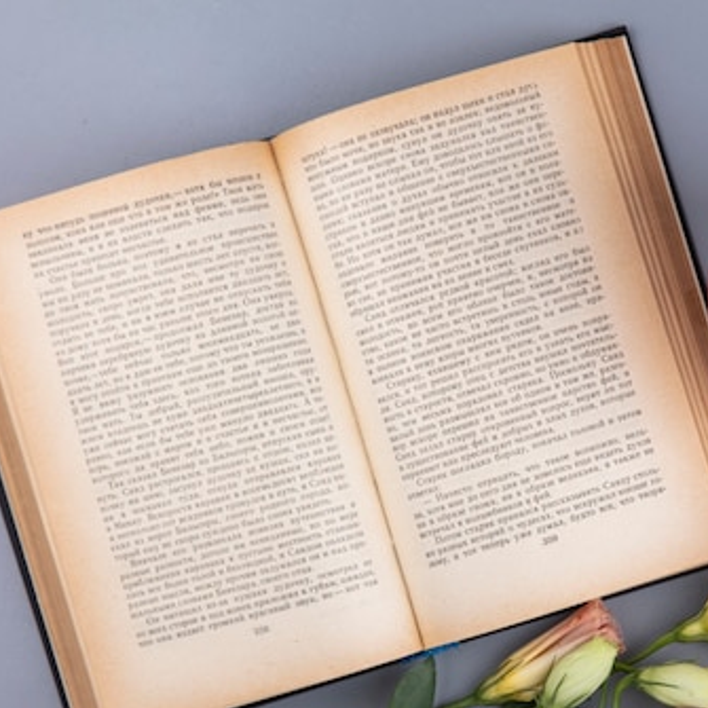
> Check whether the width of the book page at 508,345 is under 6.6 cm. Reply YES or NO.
NO
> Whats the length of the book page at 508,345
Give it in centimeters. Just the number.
20.1
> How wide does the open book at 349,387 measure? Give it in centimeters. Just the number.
27.0
